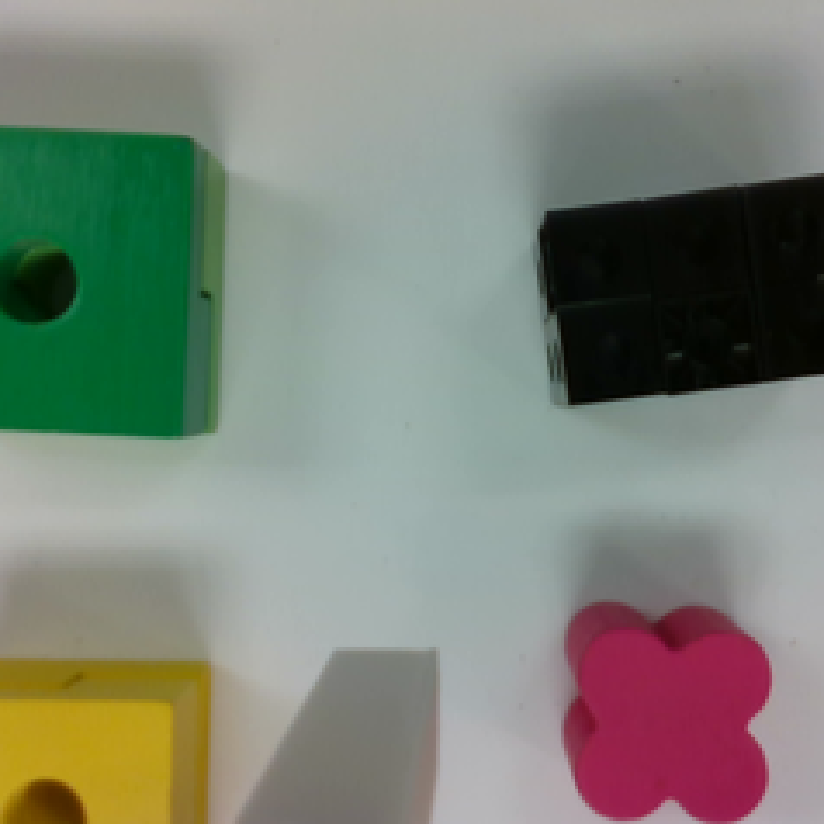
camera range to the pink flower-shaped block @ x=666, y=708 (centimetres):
22
